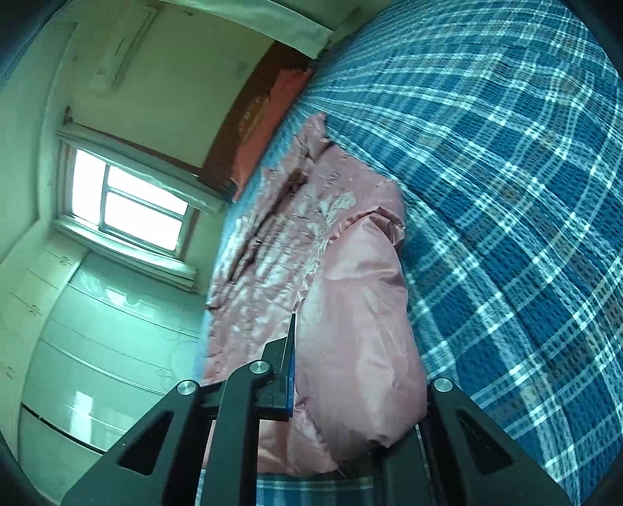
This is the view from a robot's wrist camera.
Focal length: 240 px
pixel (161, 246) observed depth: 217.6 cm.
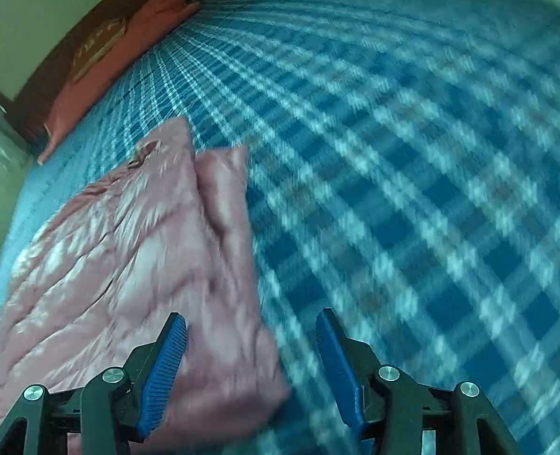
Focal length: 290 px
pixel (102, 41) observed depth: 85.9 cm.
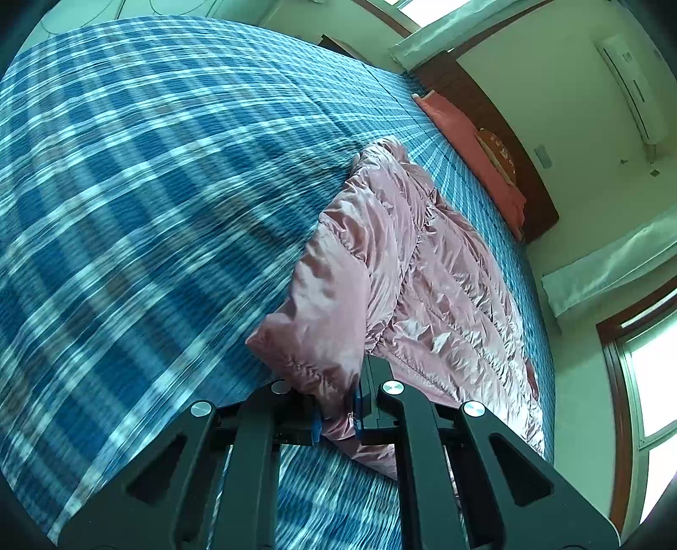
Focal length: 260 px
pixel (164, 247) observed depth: 10.6 cm.
